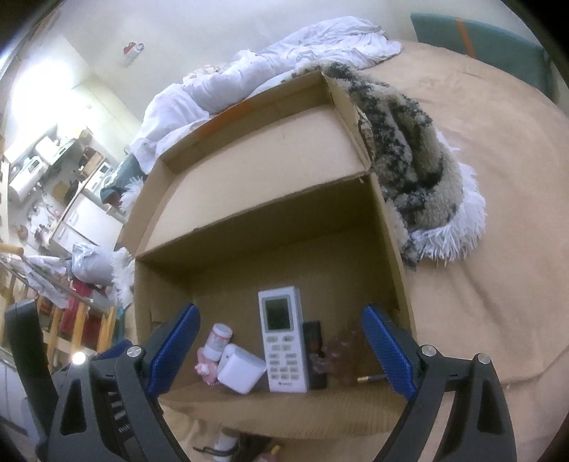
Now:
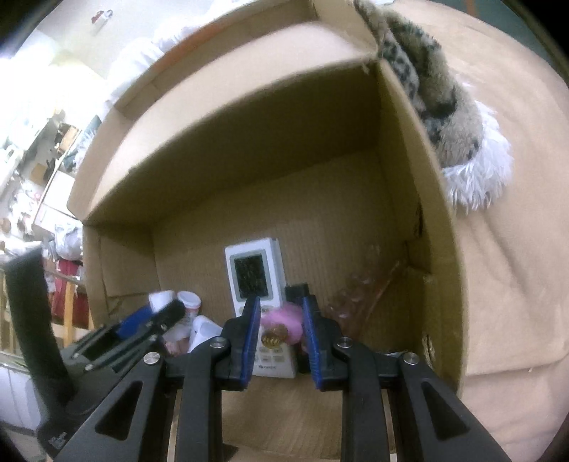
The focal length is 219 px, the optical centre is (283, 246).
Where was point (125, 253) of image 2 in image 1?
[168, 288]
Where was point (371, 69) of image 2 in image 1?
[364, 180]
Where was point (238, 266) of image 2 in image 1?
[267, 306]
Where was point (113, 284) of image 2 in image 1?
[157, 312]
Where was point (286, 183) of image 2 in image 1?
[306, 246]
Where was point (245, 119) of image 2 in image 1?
[284, 209]
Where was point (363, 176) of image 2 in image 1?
[362, 242]
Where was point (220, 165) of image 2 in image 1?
[261, 233]
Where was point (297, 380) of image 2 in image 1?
[309, 394]
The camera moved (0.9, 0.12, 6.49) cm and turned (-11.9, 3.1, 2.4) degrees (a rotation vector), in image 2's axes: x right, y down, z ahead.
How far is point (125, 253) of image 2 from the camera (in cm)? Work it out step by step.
Same point in image 1: (168, 288)
Lens distortion: too large to triangulate
Estimated depth: about 20.6 cm
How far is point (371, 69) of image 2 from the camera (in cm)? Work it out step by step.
Same point in image 1: (364, 180)
Lens distortion: too large to triangulate
Estimated depth: about 6.8 cm
